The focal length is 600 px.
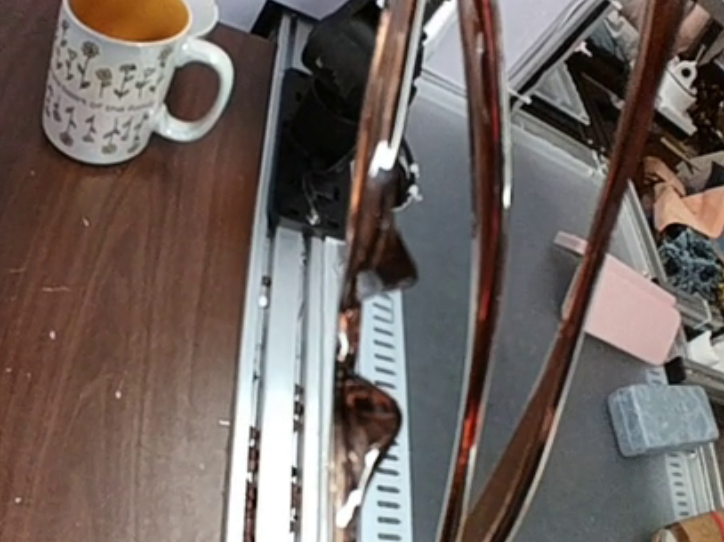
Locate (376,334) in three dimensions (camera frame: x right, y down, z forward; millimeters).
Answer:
(11, 48, 450)

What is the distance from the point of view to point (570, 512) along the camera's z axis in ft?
1.49

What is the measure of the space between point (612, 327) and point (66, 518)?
52.5 centimetres

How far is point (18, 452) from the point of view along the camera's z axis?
28.2cm

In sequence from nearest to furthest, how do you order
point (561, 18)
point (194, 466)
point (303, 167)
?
point (194, 466) → point (303, 167) → point (561, 18)

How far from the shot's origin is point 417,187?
576mm

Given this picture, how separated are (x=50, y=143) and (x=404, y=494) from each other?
36.0 cm

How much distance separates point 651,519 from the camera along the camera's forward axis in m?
0.50

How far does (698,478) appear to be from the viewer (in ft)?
1.86

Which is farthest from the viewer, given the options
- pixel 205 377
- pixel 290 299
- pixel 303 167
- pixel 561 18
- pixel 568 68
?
pixel 568 68

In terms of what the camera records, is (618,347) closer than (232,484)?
No

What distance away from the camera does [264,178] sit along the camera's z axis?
48.5 centimetres

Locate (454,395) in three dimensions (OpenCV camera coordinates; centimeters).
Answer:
(7.3, 9.7, 45.8)

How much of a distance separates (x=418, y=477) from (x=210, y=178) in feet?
0.90

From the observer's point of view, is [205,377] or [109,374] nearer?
[109,374]

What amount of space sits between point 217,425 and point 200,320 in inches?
2.88

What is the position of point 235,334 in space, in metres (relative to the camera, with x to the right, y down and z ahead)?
(-0.085, 0.043, 0.395)

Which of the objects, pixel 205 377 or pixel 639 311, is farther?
pixel 639 311

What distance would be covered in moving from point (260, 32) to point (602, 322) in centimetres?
49.5

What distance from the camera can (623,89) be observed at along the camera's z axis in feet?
3.60

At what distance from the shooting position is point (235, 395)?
37.0 centimetres

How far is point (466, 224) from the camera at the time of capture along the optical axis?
22.95 inches

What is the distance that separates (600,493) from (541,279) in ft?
0.73
